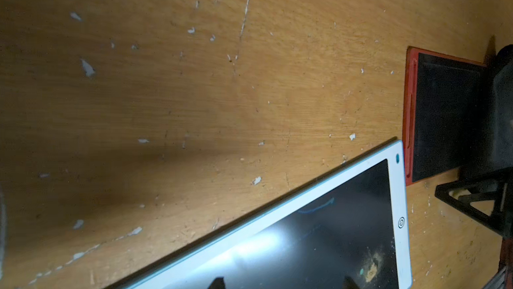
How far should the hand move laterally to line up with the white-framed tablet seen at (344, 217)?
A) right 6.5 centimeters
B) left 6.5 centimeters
A
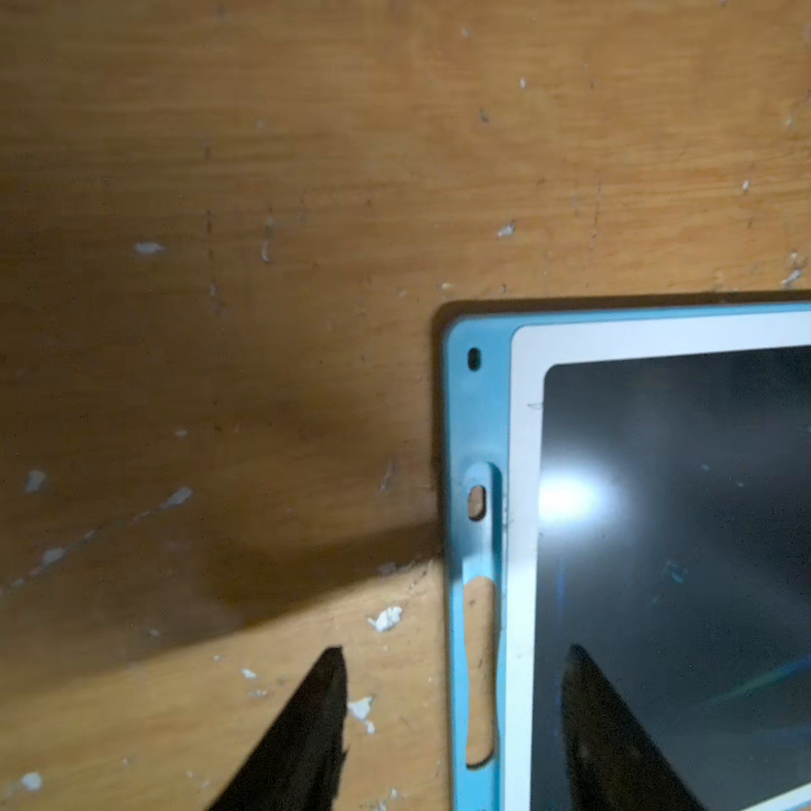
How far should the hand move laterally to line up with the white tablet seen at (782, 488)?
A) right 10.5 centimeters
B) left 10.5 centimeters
A
